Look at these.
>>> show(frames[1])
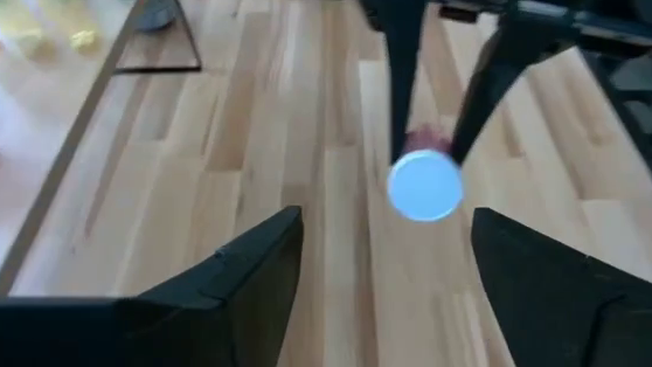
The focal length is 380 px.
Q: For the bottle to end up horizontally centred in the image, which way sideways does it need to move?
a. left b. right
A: b
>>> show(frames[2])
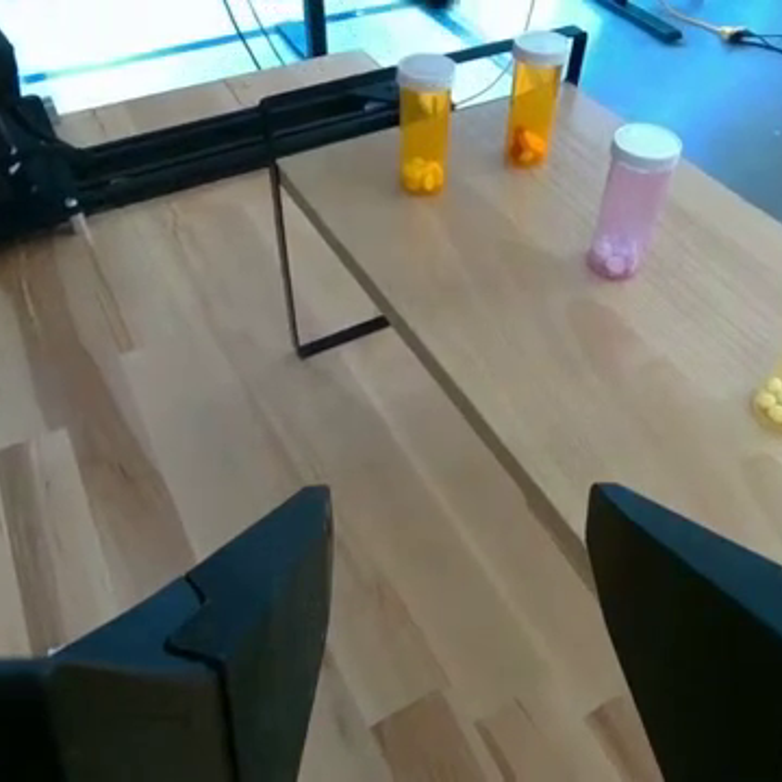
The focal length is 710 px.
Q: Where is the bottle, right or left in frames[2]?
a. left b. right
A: b
